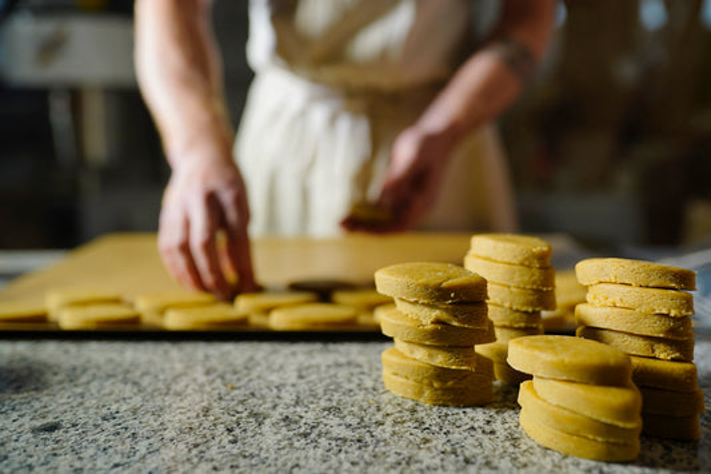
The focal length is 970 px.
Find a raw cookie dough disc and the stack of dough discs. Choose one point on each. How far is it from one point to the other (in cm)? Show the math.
Raw cookie dough disc: pixel (570, 359), depth ≈ 50.8 cm
Stack of dough discs: pixel (647, 335), depth ≈ 53.5 cm
Gap across the image ≈ 4.9 cm
Depth gap = 53.5 − 50.8 = 2.7 cm
Distance = √(gap across the image² + depth gap²) = √(4.9² + 2.7²) = 5.6 cm
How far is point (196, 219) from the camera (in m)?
0.744
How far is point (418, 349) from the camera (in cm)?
56.7
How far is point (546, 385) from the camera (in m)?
0.517
